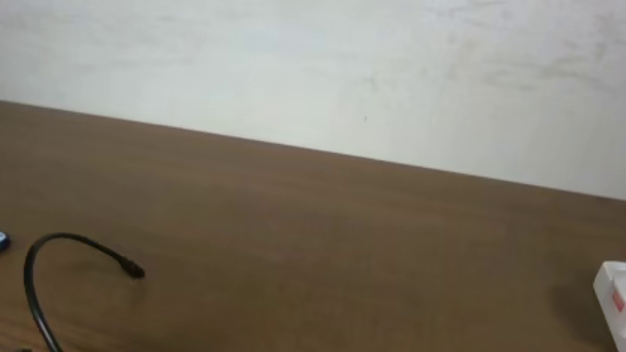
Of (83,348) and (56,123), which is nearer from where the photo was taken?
(83,348)

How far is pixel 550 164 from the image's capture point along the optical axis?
23.59 inches

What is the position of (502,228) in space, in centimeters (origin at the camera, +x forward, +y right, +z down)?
(50.6, 19.1, 5.4)

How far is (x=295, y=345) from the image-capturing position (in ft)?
1.093

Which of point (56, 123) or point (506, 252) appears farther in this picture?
point (56, 123)

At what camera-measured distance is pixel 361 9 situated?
22.70 inches

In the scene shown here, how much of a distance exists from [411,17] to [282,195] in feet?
0.818

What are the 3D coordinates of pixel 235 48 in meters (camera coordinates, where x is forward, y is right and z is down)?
(0.628, -0.100, -0.163)

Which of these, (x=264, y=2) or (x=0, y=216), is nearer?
(x=0, y=216)

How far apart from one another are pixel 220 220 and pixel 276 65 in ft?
0.796

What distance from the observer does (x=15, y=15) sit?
67.7 centimetres

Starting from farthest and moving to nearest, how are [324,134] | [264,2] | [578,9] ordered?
[324,134]
[264,2]
[578,9]

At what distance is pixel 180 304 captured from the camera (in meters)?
0.358

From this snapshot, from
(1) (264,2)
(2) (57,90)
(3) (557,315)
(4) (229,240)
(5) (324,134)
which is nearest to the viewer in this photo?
(3) (557,315)

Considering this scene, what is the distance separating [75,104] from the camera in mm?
714

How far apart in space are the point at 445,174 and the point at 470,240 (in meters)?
0.150

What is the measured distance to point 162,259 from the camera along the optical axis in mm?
407

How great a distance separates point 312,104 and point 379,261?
0.881ft

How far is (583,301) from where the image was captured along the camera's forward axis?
41.0 centimetres

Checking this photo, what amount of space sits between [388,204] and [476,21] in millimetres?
223

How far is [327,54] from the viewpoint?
0.606m

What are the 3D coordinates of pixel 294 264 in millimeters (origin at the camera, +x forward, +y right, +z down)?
(420, -17, 77)

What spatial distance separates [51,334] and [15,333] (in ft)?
0.142
